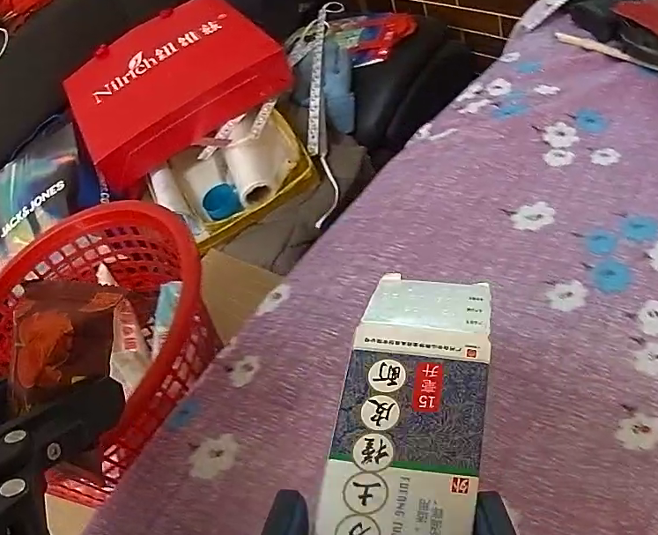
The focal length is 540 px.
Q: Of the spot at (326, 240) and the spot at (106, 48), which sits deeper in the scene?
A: spot at (106, 48)
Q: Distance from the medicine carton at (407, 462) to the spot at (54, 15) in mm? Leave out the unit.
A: 1233
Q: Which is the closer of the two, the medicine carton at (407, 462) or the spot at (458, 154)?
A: medicine carton at (407, 462)
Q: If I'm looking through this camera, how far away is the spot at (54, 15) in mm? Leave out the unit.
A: 983
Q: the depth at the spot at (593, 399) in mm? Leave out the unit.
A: 209
